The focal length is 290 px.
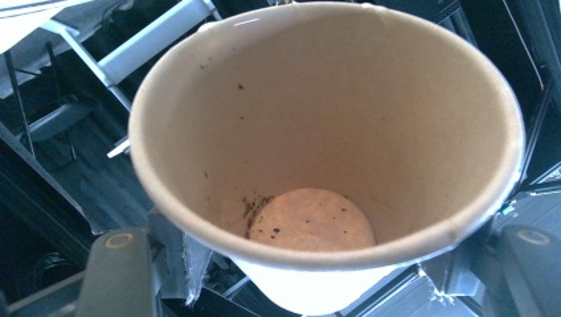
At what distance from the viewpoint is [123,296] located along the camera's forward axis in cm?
5.1

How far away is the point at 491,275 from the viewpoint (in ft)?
0.219

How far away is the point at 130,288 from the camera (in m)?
0.052

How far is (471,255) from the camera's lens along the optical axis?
0.070m

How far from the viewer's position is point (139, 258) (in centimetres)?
5.9

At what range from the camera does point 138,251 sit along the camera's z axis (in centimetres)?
6.1

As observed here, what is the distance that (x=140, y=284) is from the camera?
0.053 meters

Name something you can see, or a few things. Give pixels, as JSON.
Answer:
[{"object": "paper cup", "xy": [318, 164]}]

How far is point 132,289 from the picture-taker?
0.052 metres
